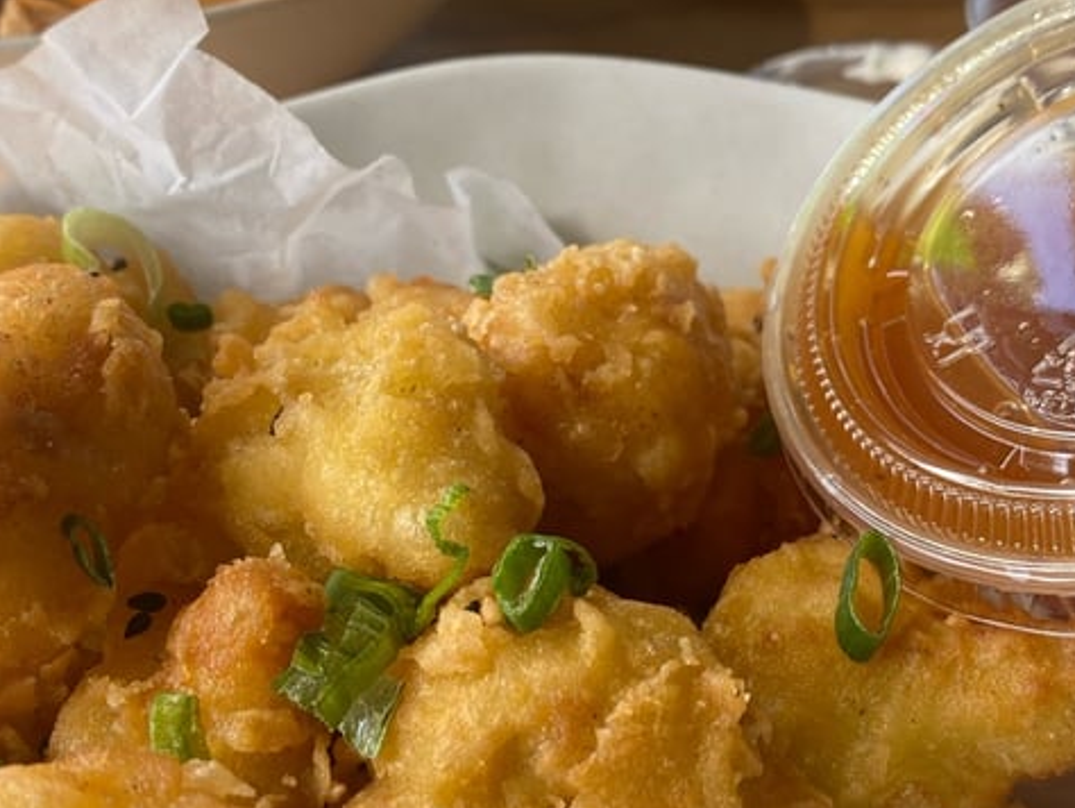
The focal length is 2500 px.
(1) Tell me how wide the sliced green onion at (x=352, y=657) is.
Solution: 1.3cm
